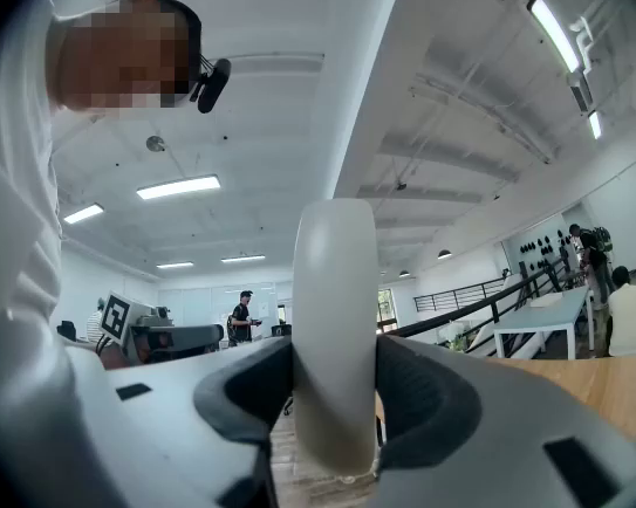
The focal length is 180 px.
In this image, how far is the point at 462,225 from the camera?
5579 millimetres

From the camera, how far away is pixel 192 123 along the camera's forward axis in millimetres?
1777

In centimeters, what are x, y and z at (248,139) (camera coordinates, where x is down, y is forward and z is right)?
(-166.1, 226.6, -104.0)

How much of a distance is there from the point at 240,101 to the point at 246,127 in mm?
394

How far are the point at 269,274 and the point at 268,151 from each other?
4.194 meters

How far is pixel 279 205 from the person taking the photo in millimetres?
3990

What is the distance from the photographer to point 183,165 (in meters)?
2.404

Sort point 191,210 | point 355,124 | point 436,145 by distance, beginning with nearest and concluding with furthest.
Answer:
1. point 355,124
2. point 436,145
3. point 191,210

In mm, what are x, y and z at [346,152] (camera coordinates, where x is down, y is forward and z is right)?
(-653, 1034, 172)

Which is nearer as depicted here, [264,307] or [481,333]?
[481,333]

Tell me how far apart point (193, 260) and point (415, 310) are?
10299 millimetres

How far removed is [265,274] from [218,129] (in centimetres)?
462.1

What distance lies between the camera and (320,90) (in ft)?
5.515

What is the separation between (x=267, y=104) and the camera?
179.0 cm

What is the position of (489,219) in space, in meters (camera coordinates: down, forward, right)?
(-1.201, 4.460, 5.873)

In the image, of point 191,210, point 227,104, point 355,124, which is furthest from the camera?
point 191,210

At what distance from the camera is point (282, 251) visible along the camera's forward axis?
6170 mm

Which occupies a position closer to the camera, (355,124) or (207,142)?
(355,124)

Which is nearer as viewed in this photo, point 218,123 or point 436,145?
point 218,123

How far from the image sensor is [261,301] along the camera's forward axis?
5648 mm

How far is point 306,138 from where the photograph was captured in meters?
2.393

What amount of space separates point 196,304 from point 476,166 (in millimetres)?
8831

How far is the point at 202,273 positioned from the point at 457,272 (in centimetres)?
980.9
